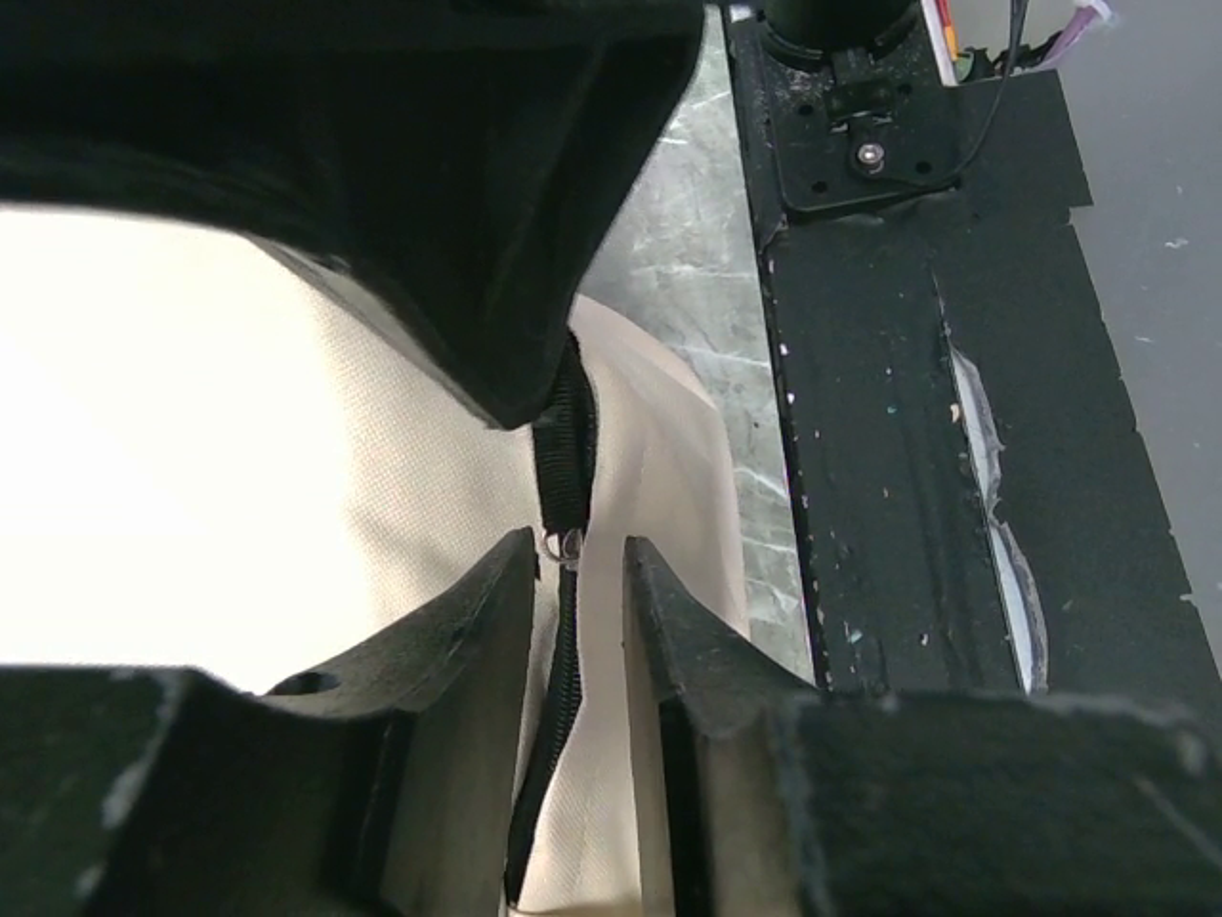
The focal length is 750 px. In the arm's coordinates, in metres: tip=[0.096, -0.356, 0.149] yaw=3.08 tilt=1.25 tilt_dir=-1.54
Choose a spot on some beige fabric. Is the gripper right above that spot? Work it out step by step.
Beige fabric: pixel (239, 486)
Spot straight below the gripper: (578, 551)
Offset right in the image ≈ -0.074 m
Offset up in the image ≈ 0.015 m
Image right, in the arm's axes = (cos(yaw), sin(yaw)) = (cos(3.08), sin(3.08)) = (-0.998, 0.062)
Image up, in the arm's axes = (-sin(yaw), cos(yaw)) = (-0.062, -0.998)
Move = offset right × image right + offset up × image up = -0.074 × (-0.998, 0.062) + 0.015 × (-0.062, -0.998) = (0.073, -0.020) m
New position = tip + move = (0.096, -0.356) + (0.073, -0.020) = (0.169, -0.376) m
Distance to move = √(0.073² + (-0.020)²) = 0.076 m
Lined up (within 0.02 m)? 0.076 ≥ 0.02, so no
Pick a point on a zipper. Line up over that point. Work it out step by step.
Zipper: pixel (566, 428)
Spot straight below the gripper: (578, 551)
Offset right in the image ≈ -0.004 m
Offset up in the image ≈ 0.028 m
Image right, in the arm's axes = (cos(yaw), sin(yaw)) = (cos(3.08), sin(3.08)) = (-0.998, 0.062)
Image up, in the arm's axes = (-sin(yaw), cos(yaw)) = (-0.062, -0.998)
Move = offset right × image right + offset up × image up = -0.004 × (-0.998, 0.062) + 0.028 × (-0.062, -0.998) = (0.002, -0.028) m
New position = tip + move = (0.096, -0.356) + (0.002, -0.028) = (0.098, -0.384) m
Distance to move = √(0.002² + (-0.028)²) = 0.028 m
Lined up before moving (within 0.02 m)? 0.028 ≥ 0.02, so no
